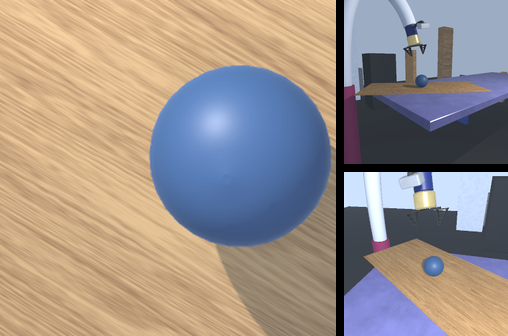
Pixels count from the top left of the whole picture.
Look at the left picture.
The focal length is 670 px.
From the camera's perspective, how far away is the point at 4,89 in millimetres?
322

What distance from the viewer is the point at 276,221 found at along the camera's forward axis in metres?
0.24

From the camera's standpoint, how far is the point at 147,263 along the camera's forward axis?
32.7 centimetres

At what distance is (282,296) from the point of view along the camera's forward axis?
0.32m

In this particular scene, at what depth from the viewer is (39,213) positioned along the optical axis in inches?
13.14

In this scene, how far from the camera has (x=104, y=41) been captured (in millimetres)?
305

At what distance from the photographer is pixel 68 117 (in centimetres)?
31.8

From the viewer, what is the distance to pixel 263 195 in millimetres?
234
